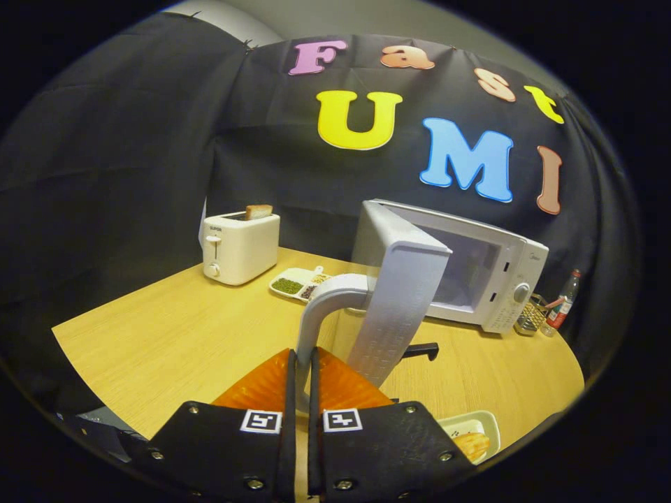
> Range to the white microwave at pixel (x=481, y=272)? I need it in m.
Its depth is about 0.430m.
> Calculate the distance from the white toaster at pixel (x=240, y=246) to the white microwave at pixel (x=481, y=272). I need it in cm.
About 52.3cm.
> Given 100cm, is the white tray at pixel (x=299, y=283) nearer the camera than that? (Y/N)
Y
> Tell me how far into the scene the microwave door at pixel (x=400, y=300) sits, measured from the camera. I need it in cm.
About 10.9cm from the camera.
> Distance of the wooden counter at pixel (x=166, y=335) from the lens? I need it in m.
About 0.268m.
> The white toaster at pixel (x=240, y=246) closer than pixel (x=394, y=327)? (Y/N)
N
